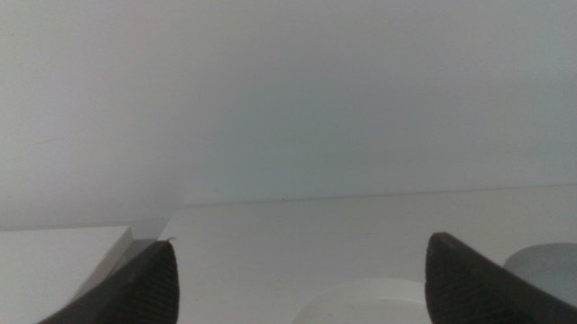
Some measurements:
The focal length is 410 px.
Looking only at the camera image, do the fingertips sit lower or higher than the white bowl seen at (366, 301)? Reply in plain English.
The fingertips are higher in the camera image.
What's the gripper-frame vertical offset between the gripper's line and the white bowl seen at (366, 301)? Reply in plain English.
Target offset 20.7 centimetres down.
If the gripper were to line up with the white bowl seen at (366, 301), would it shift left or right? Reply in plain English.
Confirmed: right.
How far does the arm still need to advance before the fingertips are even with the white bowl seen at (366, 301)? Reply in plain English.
About 22.3 centimetres.
